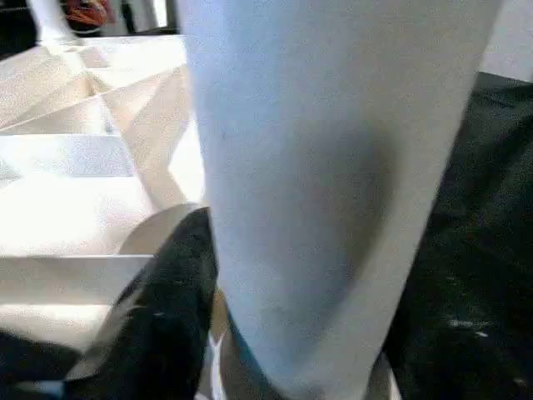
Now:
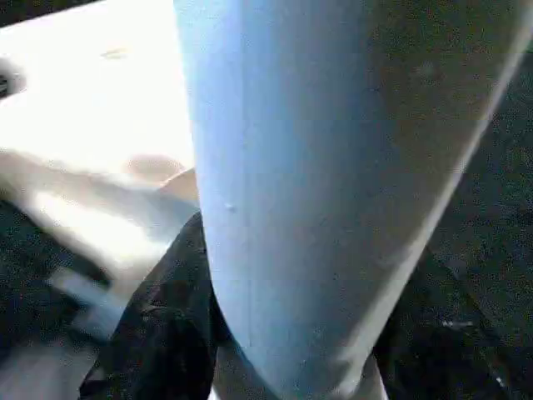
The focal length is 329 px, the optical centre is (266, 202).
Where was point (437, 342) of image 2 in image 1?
on the gripper
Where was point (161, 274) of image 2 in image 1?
on the gripper
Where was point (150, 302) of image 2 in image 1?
on the gripper
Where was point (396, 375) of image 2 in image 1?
on the gripper
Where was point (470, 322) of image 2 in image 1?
on the gripper
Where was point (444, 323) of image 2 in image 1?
on the gripper
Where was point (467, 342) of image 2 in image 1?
on the gripper
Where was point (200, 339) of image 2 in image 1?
on the gripper
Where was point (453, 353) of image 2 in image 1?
on the gripper
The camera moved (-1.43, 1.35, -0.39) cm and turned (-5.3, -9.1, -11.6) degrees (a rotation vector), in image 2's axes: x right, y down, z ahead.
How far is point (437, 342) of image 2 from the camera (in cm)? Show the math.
Same point in image 1: it moves with the camera, so can't triangulate
Estimated depth: about 6.2 cm
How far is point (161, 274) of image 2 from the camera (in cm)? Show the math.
Same point in image 1: it moves with the camera, so can't triangulate
Estimated depth: about 7.4 cm
